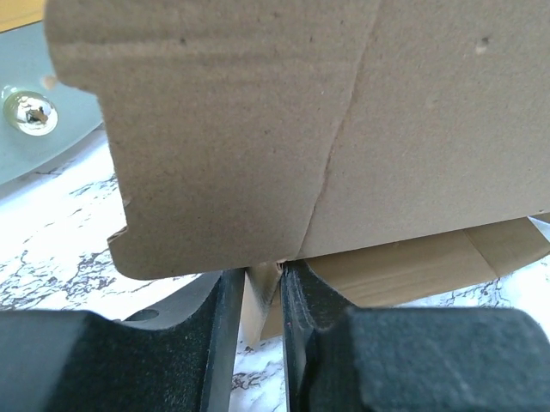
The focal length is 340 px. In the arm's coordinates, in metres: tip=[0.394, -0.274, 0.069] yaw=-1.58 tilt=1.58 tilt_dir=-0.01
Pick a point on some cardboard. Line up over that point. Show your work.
Cardboard: pixel (285, 129)
Spot straight below the gripper: (250, 306)
Offset right in the picture ≈ -0.005 m (measured parallel to the ground, though from here the point appears right of the landing spot)
Offset up in the picture ≈ -0.022 m (measured parallel to the ground, though from here the point appears above the landing spot)
Picture right, in the arm's axes = (cos(yaw), sin(yaw)) = (cos(-1.58), sin(-1.58)) = (-0.009, -1.000)
Picture up, in the arm's axes = (-sin(yaw), cos(yaw)) = (1.000, -0.009)
Move = offset right · picture right + offset up · picture up = -0.005 · (-0.009, -1.000) + (-0.022) · (1.000, -0.009) = (-0.022, 0.005) m
Goal = tip + move = (0.394, -0.274) + (-0.022, 0.005) = (0.372, -0.269) m
Distance to move = √((-0.022)² + 0.005²) = 0.023 m
Lined up to begin with (within 0.02 m)? 0.023 ≥ 0.02, so no
